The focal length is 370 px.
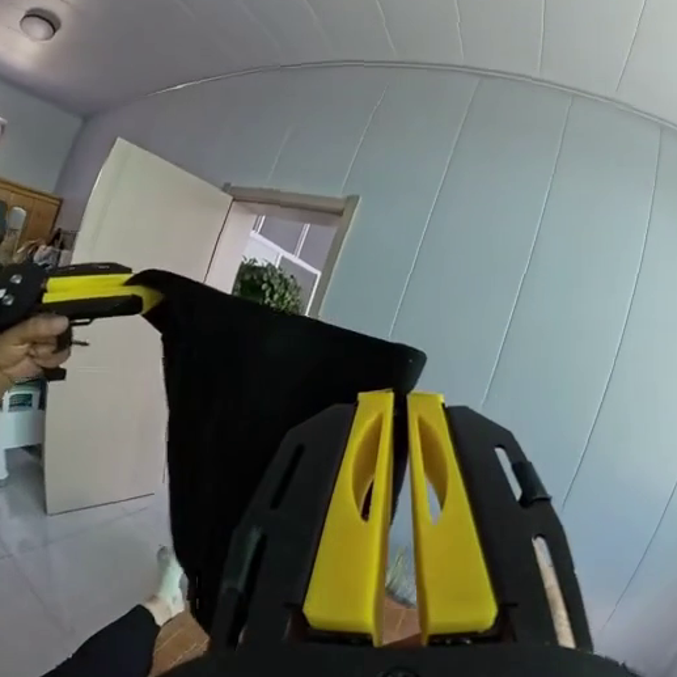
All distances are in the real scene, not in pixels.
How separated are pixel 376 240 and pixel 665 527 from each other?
284.4 centimetres

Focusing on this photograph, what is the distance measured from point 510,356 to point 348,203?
5.397 ft

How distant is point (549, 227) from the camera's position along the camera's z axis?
84.43 inches

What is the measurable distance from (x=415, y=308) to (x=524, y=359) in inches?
31.29

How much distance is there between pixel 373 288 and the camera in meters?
2.582

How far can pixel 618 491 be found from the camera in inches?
66.38

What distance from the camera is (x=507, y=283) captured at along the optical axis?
2.219 meters

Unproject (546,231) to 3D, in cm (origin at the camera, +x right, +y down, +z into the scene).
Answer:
(133.3, -77.0, 215.0)

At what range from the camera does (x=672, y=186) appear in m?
1.808

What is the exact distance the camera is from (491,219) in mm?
2322

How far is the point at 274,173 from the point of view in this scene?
311.4 centimetres

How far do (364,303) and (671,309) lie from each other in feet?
6.875

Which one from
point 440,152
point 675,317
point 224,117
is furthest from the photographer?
point 224,117

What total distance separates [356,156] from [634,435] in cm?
285.8

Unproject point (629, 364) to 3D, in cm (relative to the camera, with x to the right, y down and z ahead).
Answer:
(178.4, 8.7, 180.1)

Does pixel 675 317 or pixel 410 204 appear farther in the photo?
pixel 410 204

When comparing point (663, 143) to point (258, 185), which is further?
point (258, 185)

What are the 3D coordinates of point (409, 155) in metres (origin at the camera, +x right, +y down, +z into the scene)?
(0.483, -1.419, 2.644)

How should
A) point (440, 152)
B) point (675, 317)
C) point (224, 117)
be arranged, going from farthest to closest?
point (224, 117) → point (440, 152) → point (675, 317)

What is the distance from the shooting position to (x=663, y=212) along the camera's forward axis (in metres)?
1.822

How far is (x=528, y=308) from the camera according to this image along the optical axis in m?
2.131

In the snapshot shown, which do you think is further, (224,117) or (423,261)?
(224,117)

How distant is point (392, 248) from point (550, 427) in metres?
1.620
